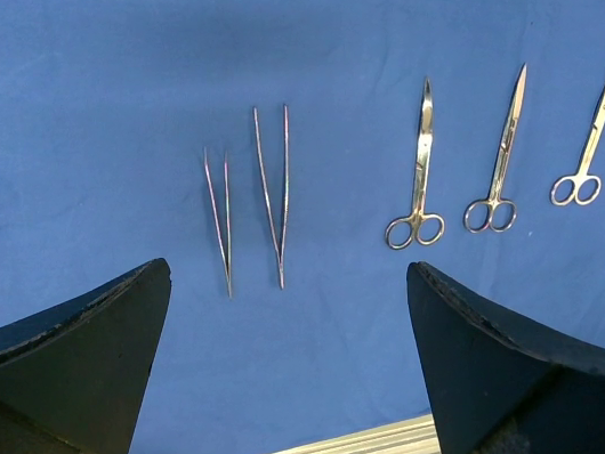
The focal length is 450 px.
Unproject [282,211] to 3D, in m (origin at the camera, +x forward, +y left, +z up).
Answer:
(0.323, 0.014, 0.011)

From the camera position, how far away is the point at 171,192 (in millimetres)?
296

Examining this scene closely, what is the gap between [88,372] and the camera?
0.310ft

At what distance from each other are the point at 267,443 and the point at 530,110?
366 mm

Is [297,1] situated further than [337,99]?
No

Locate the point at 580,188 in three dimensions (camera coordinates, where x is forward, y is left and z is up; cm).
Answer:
(39.7, -24.9, 3.4)

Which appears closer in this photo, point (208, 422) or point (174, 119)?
point (174, 119)

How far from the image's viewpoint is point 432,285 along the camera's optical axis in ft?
0.41

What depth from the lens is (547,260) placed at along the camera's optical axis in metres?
0.42

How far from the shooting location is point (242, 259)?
331 mm

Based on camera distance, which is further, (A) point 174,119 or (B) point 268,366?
(B) point 268,366

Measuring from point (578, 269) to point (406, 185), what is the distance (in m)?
0.23

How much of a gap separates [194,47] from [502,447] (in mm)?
256

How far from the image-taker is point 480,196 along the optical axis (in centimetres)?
36.9

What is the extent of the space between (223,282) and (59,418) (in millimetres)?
251

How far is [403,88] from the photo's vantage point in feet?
1.02

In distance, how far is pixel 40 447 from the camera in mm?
78

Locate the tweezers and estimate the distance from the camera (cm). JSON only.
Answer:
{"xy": [285, 193], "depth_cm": 31.5}
